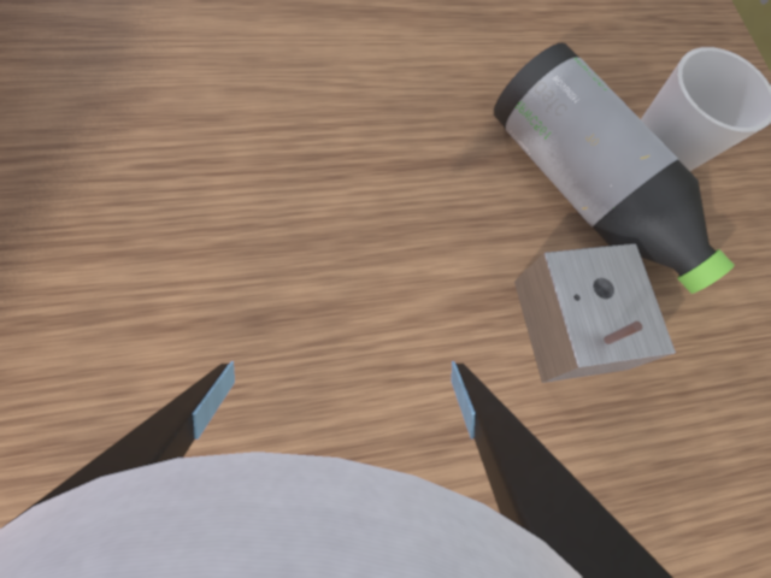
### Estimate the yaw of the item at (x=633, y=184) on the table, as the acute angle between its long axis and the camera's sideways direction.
54°.

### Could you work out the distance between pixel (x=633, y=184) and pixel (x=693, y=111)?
6.6 cm.

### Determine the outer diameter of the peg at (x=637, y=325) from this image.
0.6 cm.

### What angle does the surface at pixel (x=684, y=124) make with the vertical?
8°.

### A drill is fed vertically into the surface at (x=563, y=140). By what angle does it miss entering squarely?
61°.

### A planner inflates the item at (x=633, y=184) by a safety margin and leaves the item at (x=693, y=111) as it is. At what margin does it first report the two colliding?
1.2 cm.

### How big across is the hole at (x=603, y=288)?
1.4 cm.

